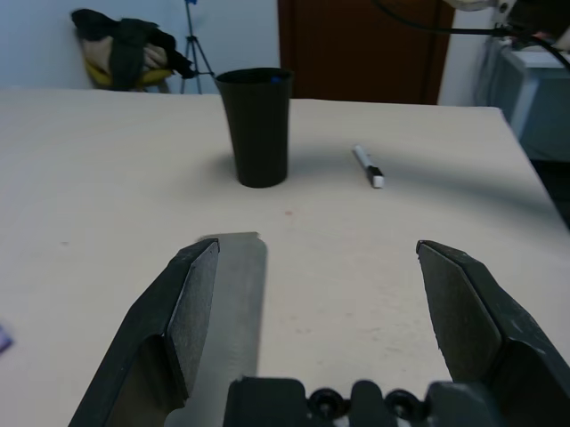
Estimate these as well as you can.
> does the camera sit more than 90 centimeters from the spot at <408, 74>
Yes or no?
Yes.
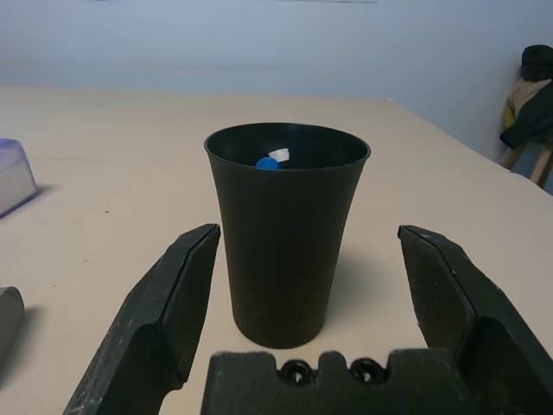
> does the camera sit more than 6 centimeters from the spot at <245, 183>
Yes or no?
Yes.
